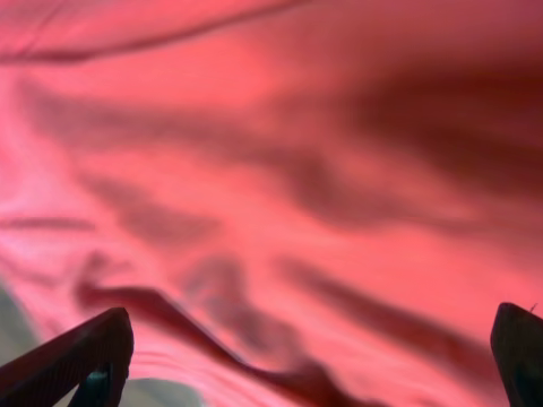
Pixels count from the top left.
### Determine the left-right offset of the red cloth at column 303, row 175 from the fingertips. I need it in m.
0.003 m left, approximately.

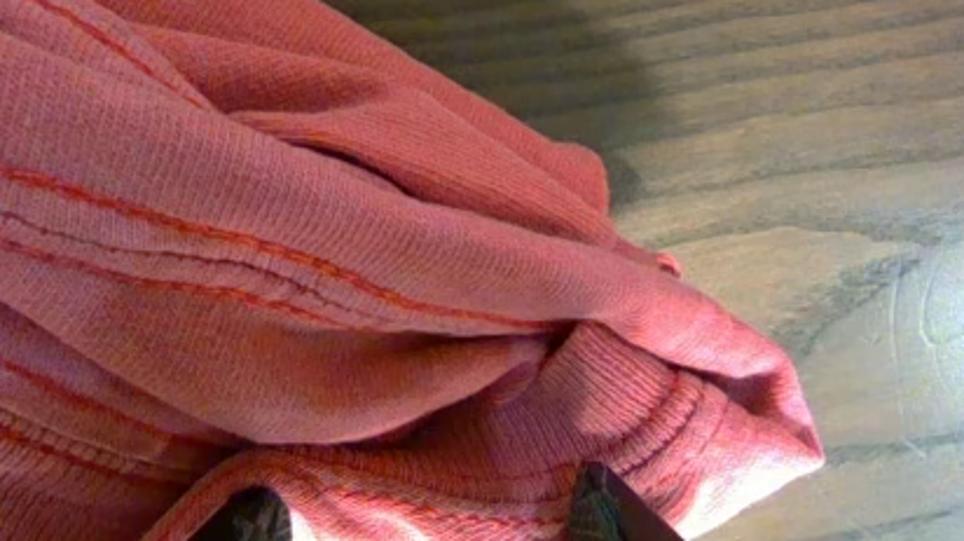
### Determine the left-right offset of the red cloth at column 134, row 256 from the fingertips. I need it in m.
0.033 m left, approximately.

